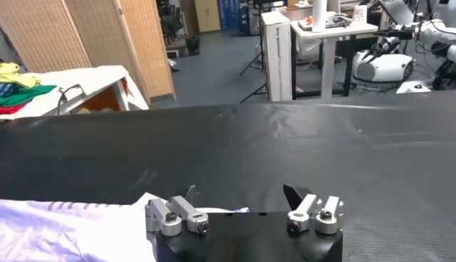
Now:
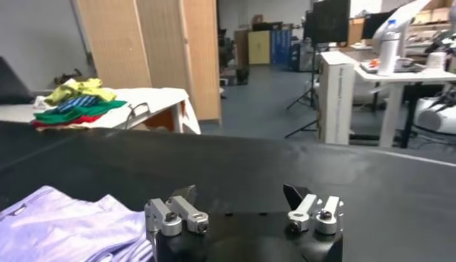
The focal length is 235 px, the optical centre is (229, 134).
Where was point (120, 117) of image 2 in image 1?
[49, 104]
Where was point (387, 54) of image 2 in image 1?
[318, 10]
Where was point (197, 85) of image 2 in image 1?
[143, 60]
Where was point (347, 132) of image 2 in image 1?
[290, 89]
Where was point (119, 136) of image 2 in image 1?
[47, 123]
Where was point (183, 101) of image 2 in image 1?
[124, 78]
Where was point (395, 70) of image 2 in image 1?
[327, 26]
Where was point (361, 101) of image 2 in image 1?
[308, 59]
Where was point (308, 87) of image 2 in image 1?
[258, 50]
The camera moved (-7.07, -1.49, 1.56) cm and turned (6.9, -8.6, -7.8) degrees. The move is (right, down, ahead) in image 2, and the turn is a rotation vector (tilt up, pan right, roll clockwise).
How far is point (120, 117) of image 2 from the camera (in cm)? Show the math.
Same point in image 1: (49, 104)
Lens distortion: small
With the camera's turn undone = (49, 104) rotated by (-6.9, 8.6, 7.8) degrees = (104, 115)
Disparity in x = 104 - 120 = -16 px
Pixels from centre = 104 - 229 = -125 px
Depth = (focal length * move right - pixels from centre * move ahead) / disparity = (235 * (-7.07) - (-125) * 1.56) / (-16) = (-1661.45 - (-195)) / (-16) = -1466.45 / (-16) = 91.7 cm
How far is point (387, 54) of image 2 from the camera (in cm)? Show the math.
Same point in image 1: (318, 10)
Lens distortion: small
With the camera's turn undone = (318, 10) rotated by (-6.9, 8.6, 7.8) degrees = (370, 52)
Disparity in x = 370 - 387 = -17 px
Pixels from centre = 370 - 229 = 141 px
Depth = (focal length * move right - pixels from centre * move ahead) / disparity = (235 * (-7.07) - 141 * 1.56) / (-17) = (-1661.45 - 219.96) / (-17) = -1881.41 / (-17) = 110.7 cm
